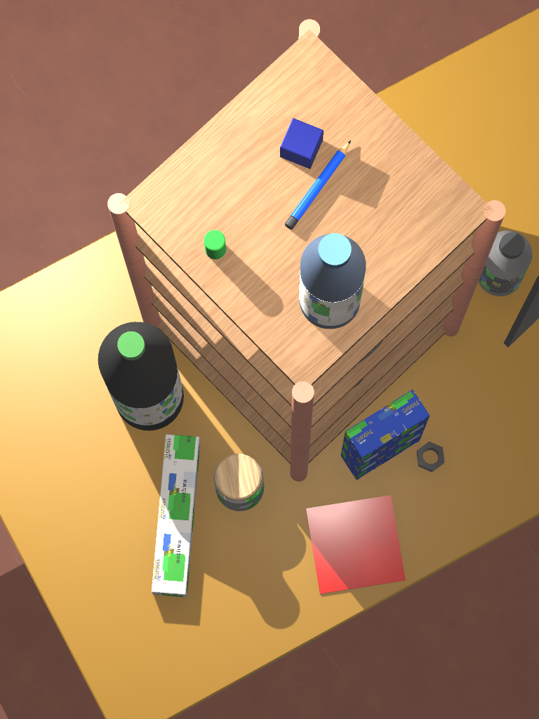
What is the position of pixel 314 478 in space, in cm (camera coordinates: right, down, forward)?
(5.7, 15.0, 248.9)

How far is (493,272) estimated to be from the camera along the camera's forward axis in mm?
2439

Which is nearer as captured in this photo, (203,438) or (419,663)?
(203,438)

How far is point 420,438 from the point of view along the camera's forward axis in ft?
8.12

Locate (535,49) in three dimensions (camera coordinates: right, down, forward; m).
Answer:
(0.351, -0.408, 2.604)

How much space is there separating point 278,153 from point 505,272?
511 millimetres

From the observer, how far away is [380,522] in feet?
8.11

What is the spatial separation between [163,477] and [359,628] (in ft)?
2.56

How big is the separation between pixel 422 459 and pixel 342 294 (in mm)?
669

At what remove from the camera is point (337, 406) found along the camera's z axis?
2.36m

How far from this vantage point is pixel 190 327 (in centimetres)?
238.4

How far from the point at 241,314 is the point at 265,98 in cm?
22.9

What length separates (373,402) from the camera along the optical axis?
250.8cm

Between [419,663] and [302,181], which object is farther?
[419,663]

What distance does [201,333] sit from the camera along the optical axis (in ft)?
7.37

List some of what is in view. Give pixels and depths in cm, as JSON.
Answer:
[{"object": "cylinder", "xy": [215, 244], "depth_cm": 195.9}, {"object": "box", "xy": [384, 434], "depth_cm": 231.6}]

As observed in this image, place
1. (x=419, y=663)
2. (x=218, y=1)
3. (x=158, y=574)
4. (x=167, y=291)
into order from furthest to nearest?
1. (x=218, y=1)
2. (x=419, y=663)
3. (x=158, y=574)
4. (x=167, y=291)

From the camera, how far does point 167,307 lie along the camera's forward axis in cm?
239.0
